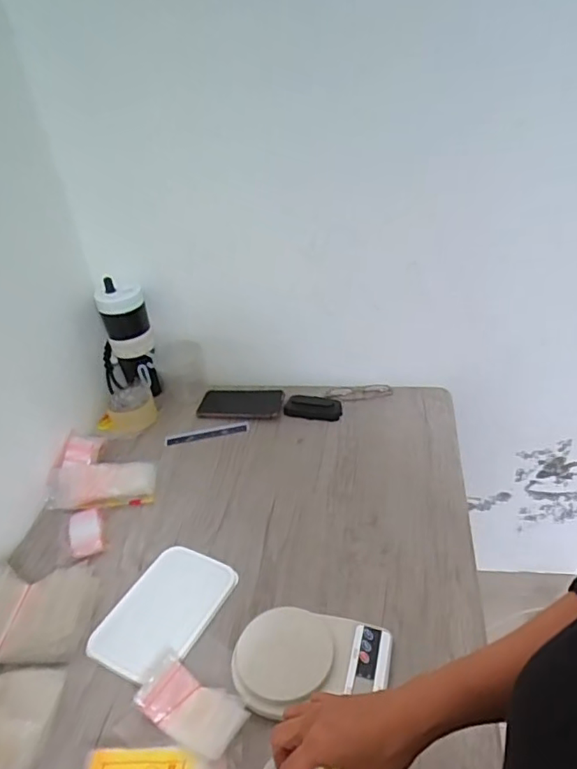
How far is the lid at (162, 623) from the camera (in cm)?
73.9
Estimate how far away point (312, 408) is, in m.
1.04
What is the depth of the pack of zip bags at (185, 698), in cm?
62.2
